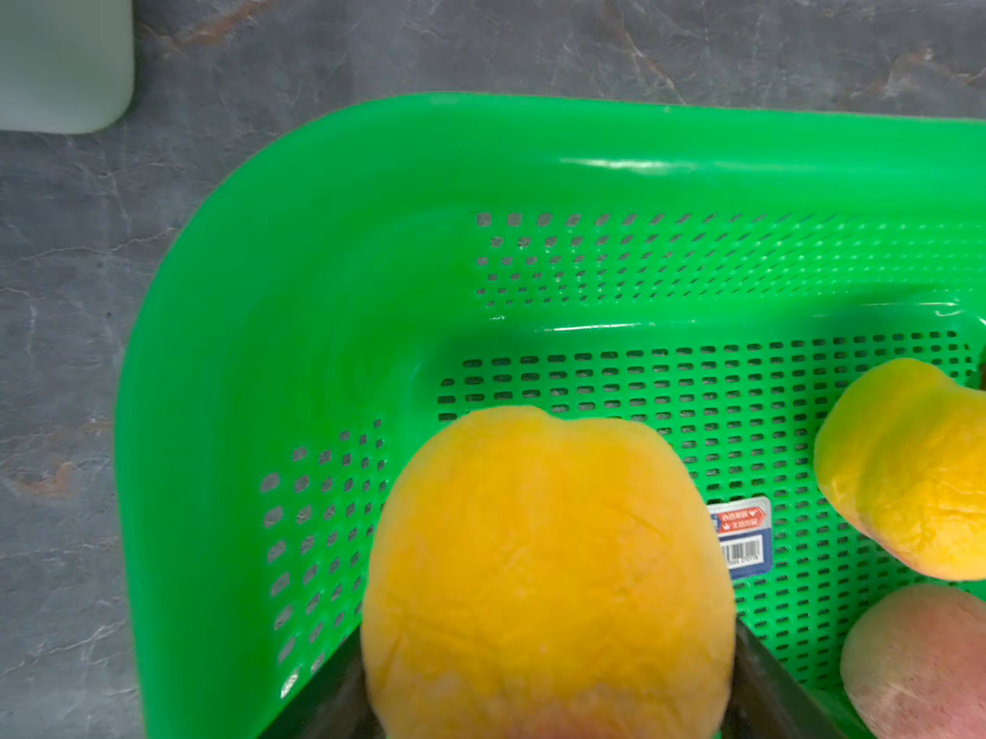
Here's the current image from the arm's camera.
Stitching this image onto the left end of a panorama, would the green basket near x=665, y=266 sit nearer the stitch line than the far edge? Answer: Yes.
If the frame stays fixed, which way must the picture move to put the green basket near x=665, y=266 in the centre, right or left? Answer: Left.
